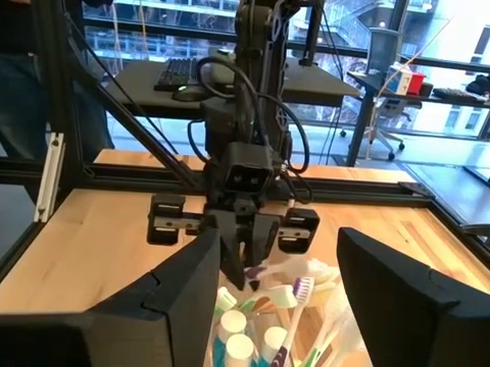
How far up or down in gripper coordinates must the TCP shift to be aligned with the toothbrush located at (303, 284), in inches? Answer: down: 4.2 in
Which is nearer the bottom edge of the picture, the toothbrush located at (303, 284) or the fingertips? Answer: the toothbrush located at (303, 284)
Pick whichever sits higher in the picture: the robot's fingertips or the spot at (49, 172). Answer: the spot at (49, 172)
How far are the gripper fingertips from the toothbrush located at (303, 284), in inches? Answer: approx 6.2 in
